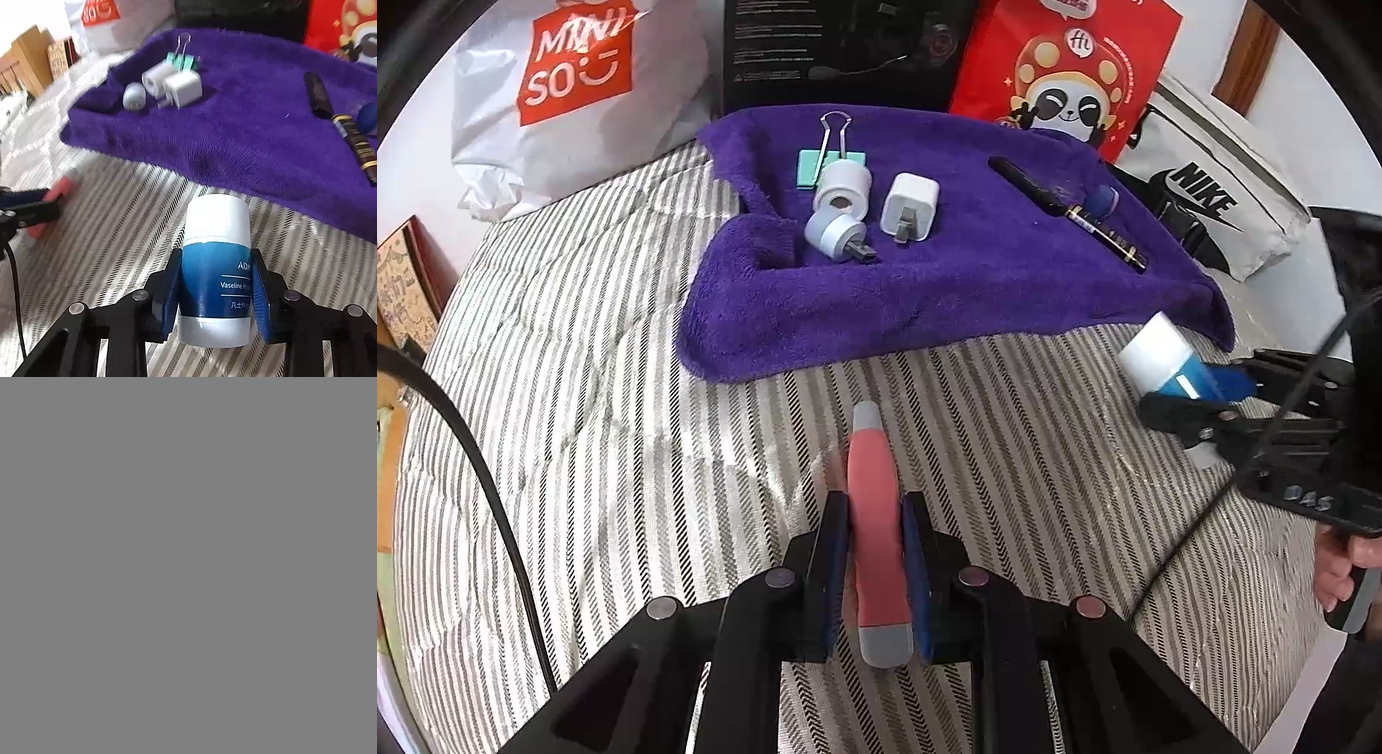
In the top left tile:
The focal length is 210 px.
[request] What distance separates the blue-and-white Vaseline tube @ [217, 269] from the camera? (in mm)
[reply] Approximately 90 mm
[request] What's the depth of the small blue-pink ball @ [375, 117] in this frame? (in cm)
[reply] Approximately 14.8 cm
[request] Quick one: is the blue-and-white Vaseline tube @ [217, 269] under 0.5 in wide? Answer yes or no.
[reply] No
